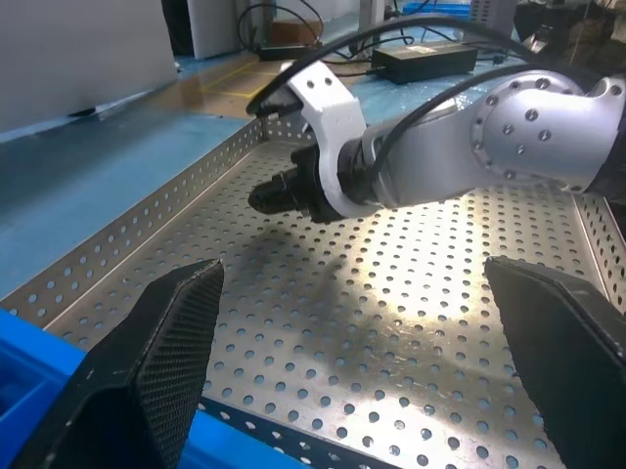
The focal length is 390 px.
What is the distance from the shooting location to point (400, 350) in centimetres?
25.9

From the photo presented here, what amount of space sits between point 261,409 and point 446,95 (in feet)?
0.714

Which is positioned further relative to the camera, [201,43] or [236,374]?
[201,43]

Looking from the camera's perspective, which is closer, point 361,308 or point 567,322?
point 567,322

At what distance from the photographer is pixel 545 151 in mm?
198

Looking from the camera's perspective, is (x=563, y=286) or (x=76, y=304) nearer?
(x=563, y=286)

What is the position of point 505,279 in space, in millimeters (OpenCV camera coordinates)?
(47, 11, 94)

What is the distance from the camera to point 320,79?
0.291 m

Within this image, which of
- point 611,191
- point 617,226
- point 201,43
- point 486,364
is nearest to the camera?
point 611,191

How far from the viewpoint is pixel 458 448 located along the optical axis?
206mm

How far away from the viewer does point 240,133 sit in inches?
19.71

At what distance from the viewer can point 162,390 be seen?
6.7 cm

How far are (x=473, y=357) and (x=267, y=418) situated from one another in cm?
13.8

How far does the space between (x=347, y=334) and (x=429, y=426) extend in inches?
3.11

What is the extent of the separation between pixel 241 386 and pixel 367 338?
0.090m

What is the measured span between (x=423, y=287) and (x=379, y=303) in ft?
0.131

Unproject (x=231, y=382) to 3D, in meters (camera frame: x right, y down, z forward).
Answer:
(-0.051, 0.093, 0.244)

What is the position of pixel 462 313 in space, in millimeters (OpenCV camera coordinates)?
(111, 57, 284)

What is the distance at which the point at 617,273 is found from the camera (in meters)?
0.287

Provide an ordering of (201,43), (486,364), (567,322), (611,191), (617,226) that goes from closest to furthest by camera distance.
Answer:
(567,322), (611,191), (486,364), (617,226), (201,43)

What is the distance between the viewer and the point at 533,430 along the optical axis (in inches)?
8.36

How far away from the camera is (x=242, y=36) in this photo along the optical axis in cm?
99.2

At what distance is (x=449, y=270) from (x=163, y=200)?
0.910 feet
